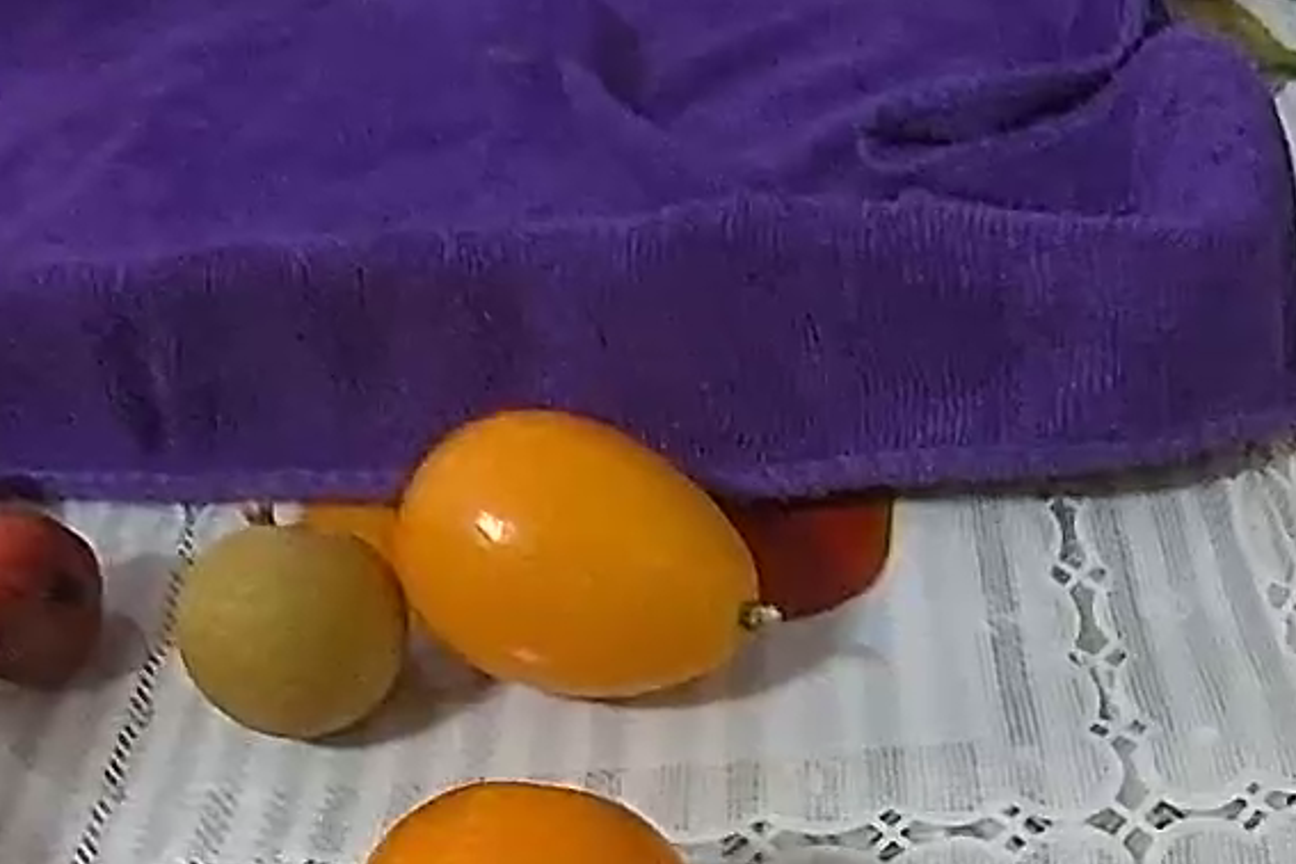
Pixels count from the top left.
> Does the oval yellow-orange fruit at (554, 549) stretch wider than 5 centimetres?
no
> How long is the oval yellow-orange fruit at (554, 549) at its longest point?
about 4.2 centimetres
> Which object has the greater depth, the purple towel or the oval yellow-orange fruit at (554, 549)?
the purple towel
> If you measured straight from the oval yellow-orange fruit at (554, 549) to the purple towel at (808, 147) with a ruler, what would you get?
about 11.3 centimetres
